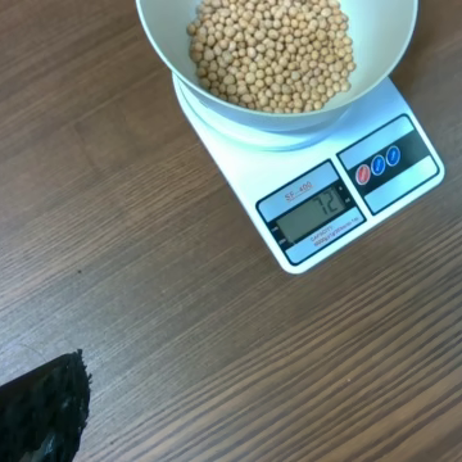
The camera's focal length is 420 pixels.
[request] Work out where to send the fingers, relative to themselves, to reach the bowl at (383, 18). (in inches)
[reply] You'd move 2.4 in right, 3.1 in up and 9.6 in forward.
[request] For the scale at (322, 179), what's the left/right correction for the gripper (inches)?
[reply] About 0.9 in right.
[request] Along the gripper's forward direction, how far do the fingertips have left to the scale (inches)?
[reply] 9.0 in or so.
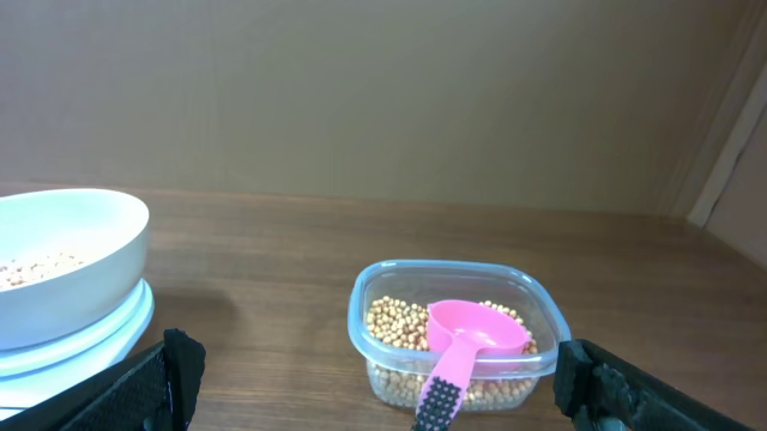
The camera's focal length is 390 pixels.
[request] Work out where to send the fingers, relative to themselves, to reach the white scale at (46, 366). (in inches)
[reply] You'd move 9.5 in left, 5.6 in down and 5.2 in forward.
[request] For the pink scoop, what's the left/right correction for the gripper (inches)?
[reply] About 2.9 in right.
[request] Along the gripper's forward direction, how far do the fingertips have left to the white bowl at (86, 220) (inches)?
[reply] 10.3 in or so.
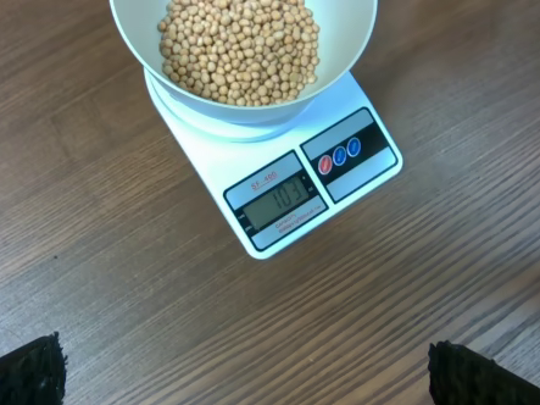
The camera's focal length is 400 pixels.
[request] Work out where to send the fingers, relative to themselves, to reach the white bowl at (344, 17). (in inches)
[reply] You'd move 2.4 in right, 3.1 in up and 9.6 in forward.
[request] For the white scale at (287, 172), what's the left/right correction for the gripper (inches)?
[reply] About 0.9 in right.
[request] Along the gripper's forward direction, how far do the fingertips have left to the white scale (inches)?
[reply] 9.0 in or so.
